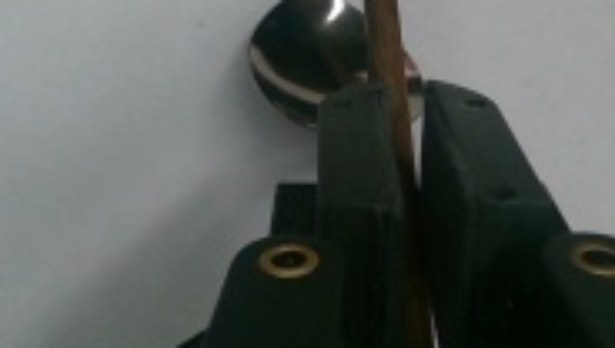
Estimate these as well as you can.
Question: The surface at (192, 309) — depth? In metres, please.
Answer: About 0.14m.

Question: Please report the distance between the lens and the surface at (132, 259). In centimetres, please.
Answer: About 14cm.

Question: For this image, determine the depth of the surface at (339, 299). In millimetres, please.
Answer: About 66mm.

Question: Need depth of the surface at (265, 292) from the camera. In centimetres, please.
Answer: About 7cm.

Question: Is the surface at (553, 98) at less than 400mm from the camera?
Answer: Yes.

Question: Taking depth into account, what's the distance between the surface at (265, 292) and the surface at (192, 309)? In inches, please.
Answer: About 3in.

